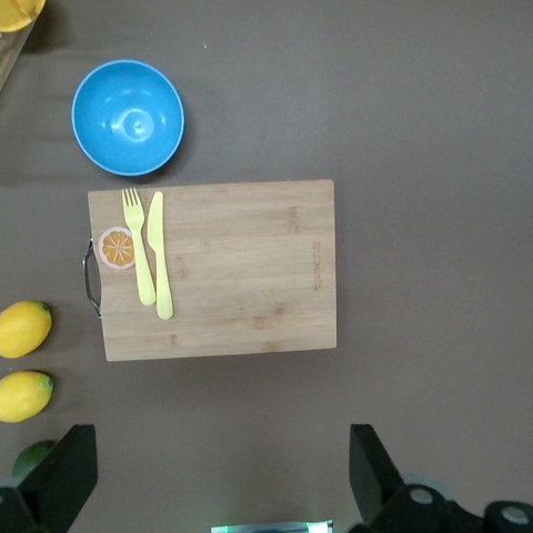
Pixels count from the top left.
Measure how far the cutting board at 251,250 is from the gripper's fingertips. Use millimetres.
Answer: 431 mm
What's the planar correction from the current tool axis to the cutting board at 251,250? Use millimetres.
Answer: 10 mm to the right / 53 mm up
